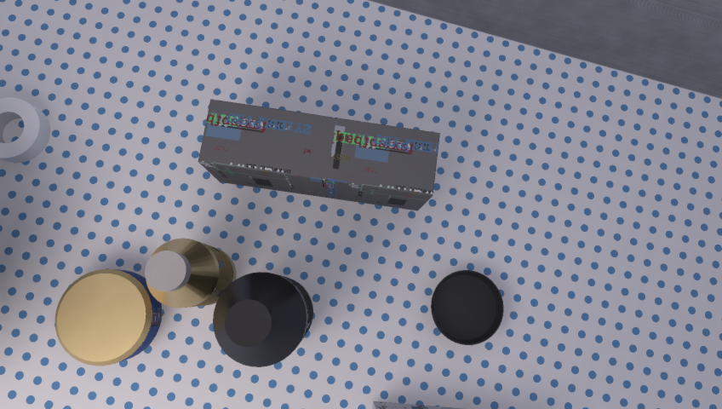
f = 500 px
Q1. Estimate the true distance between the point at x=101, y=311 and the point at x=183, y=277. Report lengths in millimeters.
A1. roughly 133 mm

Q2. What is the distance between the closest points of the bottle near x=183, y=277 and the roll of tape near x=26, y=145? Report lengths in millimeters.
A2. roughly 182 mm

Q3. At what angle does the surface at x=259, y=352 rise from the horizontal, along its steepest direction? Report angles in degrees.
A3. roughly 57 degrees

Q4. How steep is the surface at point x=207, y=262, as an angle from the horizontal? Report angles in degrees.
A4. roughly 58 degrees

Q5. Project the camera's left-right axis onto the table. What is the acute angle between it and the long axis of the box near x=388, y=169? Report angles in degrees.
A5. roughly 8 degrees

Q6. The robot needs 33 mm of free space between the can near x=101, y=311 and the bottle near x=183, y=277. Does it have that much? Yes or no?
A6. no

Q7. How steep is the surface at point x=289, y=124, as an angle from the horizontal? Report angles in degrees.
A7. roughly 0 degrees

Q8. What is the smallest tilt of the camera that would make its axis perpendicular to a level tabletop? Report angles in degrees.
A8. roughly 10 degrees

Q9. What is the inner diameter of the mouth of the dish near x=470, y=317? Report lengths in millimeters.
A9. roughly 68 mm

